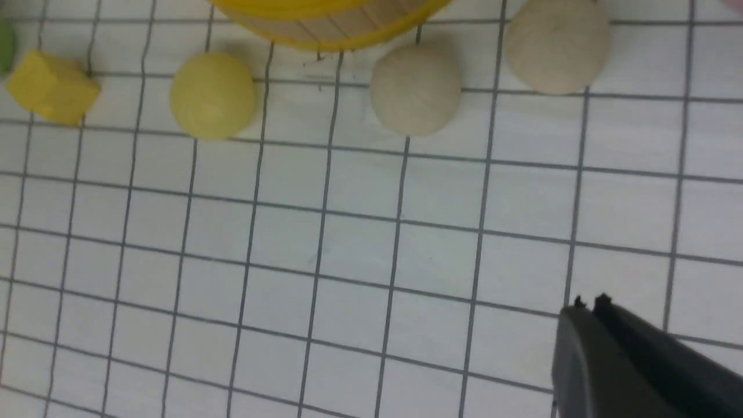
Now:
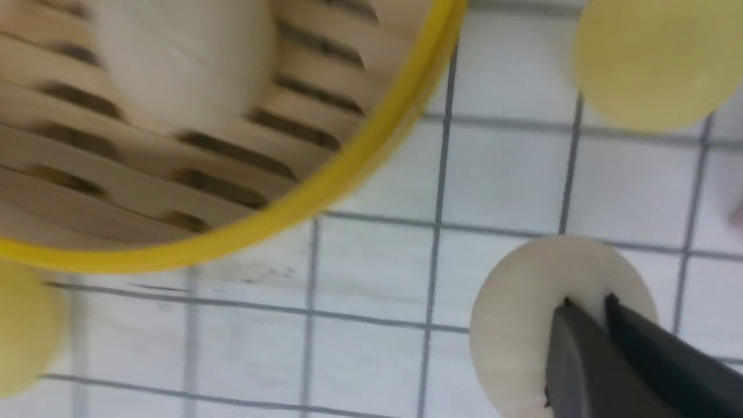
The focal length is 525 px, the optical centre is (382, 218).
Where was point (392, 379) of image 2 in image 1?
[467, 135]
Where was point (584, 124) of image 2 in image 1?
out of view
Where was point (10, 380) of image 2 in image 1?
[229, 121]
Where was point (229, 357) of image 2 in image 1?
[359, 123]
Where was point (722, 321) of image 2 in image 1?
[718, 82]
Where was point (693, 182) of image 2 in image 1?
out of view
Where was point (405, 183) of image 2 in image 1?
out of view
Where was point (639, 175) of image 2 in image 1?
out of view
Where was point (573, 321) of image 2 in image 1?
on the gripper
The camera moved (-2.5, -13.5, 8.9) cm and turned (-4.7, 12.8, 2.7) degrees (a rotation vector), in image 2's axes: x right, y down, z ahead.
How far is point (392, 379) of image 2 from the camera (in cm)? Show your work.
Same point in image 1: (467, 135)
Lens distortion: small
With the camera's turn undone = (467, 135) rotated by (4.7, -12.8, -2.7) degrees = (344, 90)
Parallax in y = 90 - 379 = -289 px
Pixels from centre = 90 - 218 = -128 px
Depth = (focal length × move down - pixels from centre × move ahead) / parallax = (525 × (-13.5) - (-128) × 8.9) / (-289) = (-7087.5 - (-1139.2)) / (-289) = -5948.3 / (-289) = 20.6 cm
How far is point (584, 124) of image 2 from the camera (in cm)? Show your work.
Same point in image 1: out of view, so can't triangulate
Depth ≈ 19.0 cm
